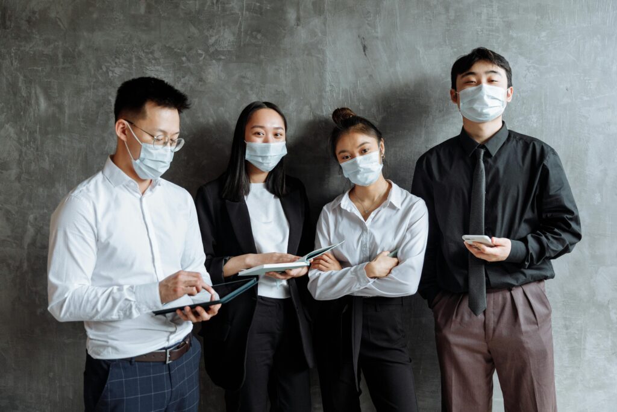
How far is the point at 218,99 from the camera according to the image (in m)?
2.59

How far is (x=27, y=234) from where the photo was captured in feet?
8.84

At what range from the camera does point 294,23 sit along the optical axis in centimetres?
254

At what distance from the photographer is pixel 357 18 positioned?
8.21 feet

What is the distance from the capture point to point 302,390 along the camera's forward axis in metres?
2.24

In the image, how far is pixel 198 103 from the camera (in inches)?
103

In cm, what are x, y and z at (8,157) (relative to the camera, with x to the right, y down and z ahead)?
(-174, -28, 269)

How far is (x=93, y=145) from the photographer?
2.65 m

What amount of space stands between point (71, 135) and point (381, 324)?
2012 mm

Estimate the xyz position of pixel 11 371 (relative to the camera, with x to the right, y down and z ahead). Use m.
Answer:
(-1.77, 0.98, 2.75)

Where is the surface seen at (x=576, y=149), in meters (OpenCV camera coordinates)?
(1.41, -0.30, 2.43)

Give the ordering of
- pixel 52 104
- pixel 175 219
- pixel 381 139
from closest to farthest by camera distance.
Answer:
pixel 175 219 < pixel 381 139 < pixel 52 104

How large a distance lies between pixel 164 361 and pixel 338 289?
76cm

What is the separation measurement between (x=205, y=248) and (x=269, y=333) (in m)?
0.50

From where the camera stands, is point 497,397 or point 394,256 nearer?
point 394,256

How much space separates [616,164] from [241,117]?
1956 mm

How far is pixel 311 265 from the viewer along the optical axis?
2145mm

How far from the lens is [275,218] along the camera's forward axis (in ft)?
7.45

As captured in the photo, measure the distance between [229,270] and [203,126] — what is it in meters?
0.92

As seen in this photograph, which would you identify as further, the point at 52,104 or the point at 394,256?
the point at 52,104

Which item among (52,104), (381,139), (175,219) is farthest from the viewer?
(52,104)

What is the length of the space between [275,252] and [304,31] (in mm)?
1235

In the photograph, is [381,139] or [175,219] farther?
[381,139]
